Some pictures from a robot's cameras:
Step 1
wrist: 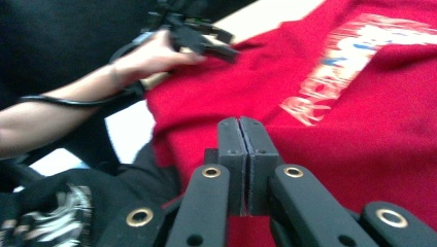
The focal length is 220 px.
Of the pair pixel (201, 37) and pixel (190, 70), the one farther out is pixel (190, 70).
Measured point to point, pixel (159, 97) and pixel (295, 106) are 23 cm apart.
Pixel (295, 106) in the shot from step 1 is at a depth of 27 cm.
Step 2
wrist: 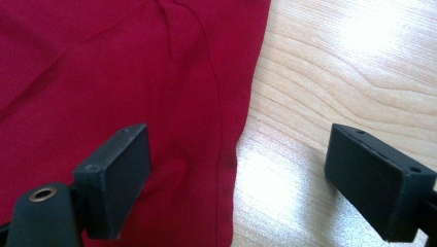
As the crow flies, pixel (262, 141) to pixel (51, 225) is 9 cm.
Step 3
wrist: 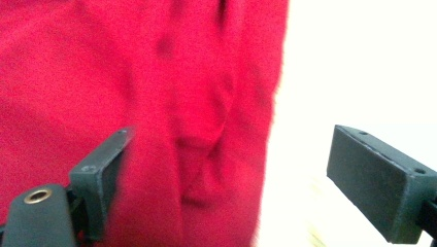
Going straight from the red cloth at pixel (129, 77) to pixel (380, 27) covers 18 cm.
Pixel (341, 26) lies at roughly 16 cm from the camera.
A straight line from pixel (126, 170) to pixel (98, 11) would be 10 cm long.
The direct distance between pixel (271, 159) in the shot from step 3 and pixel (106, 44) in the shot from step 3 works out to 10 cm.
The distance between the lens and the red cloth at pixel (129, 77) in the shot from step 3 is 11 cm.
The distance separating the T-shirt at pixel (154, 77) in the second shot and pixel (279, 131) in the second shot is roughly 7 cm.
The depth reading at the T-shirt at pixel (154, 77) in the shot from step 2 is 12 cm.
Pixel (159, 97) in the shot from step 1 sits 39 cm from the camera.
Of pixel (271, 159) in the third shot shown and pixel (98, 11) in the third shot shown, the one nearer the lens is pixel (271, 159) in the third shot shown.
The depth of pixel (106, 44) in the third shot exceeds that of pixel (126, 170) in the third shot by 4 cm.
